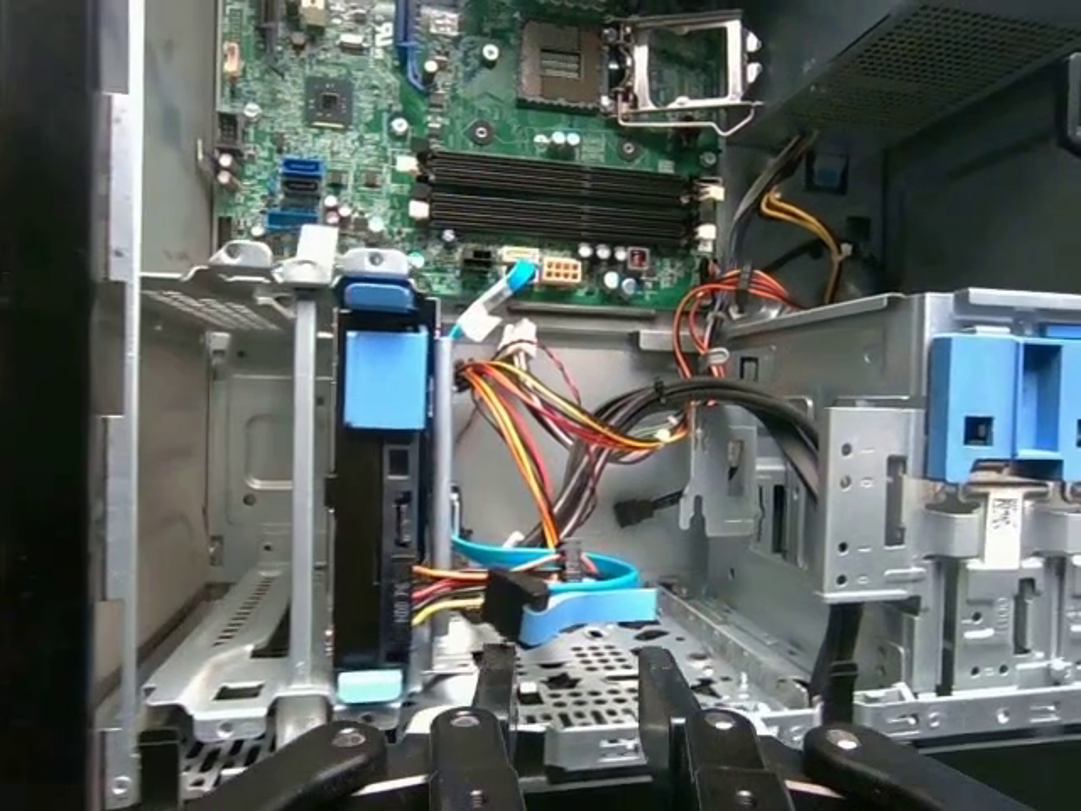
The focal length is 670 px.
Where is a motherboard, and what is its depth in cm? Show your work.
Location: (441, 130)
Edge pixels: (218, 130), (715, 162)
Span in the image = √((715 - 218)² + (162 - 130)²) = 498 px
True span ≈ 24.1 cm
Depth = focal length × true span / span in the image = 670 × 24.1 / 498 = 32.4 cm
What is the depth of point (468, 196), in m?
0.318
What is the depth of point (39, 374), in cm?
14.9
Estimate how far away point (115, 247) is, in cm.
15.8
